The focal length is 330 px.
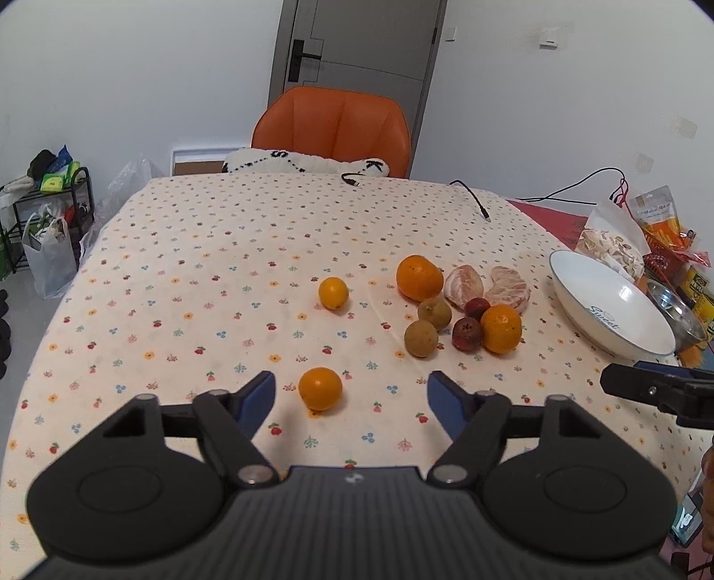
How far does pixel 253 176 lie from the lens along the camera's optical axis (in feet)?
1.678

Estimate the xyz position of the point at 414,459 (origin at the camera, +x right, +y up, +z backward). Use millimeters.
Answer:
(35, -92, -171)

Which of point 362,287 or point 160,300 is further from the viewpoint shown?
point 362,287

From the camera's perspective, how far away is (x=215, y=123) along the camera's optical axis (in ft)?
4.643

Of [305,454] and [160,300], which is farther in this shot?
[160,300]

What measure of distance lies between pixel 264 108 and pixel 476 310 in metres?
1.639

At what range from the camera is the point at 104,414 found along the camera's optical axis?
148 millimetres

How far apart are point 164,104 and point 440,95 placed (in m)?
1.449

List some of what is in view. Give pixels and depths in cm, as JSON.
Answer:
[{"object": "desk", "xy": [201, 250], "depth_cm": 30.5}]

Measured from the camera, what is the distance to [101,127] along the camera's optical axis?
1157mm

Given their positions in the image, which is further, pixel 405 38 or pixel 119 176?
pixel 405 38

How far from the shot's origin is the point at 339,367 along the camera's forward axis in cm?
22.0

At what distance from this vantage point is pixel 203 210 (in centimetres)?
38.3

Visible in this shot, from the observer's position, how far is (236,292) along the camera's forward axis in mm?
263

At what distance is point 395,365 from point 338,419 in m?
0.062

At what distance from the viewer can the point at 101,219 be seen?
1.276 meters

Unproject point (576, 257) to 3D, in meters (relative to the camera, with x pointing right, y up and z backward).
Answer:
(0.308, 0.056, -0.383)

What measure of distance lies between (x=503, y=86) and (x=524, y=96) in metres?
0.143
